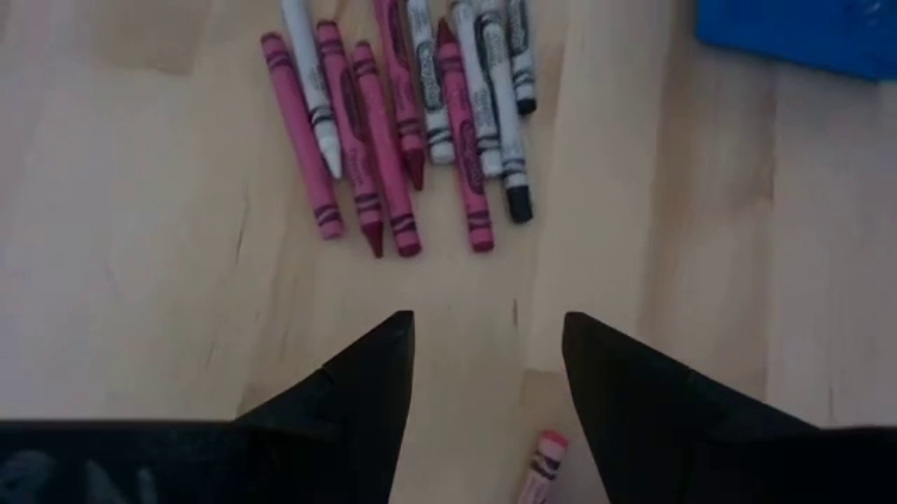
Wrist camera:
1. How far is the fingertip position from the silvery-grey crayon seen at (487,109)?
93 millimetres.
2. I need to line up with the pinkish-red crayon seen at (316,175). How far sideways?
Left: 58 millimetres.
3. Estimate how far the pink crayon seen at (450,51) sits to the left or right of the gripper tips.
Left: 11 millimetres.
4. How far in the gripper's pointing direction does the pinkish-red crayon seen at (316,175) lie beyond the fingertips?
63 millimetres.
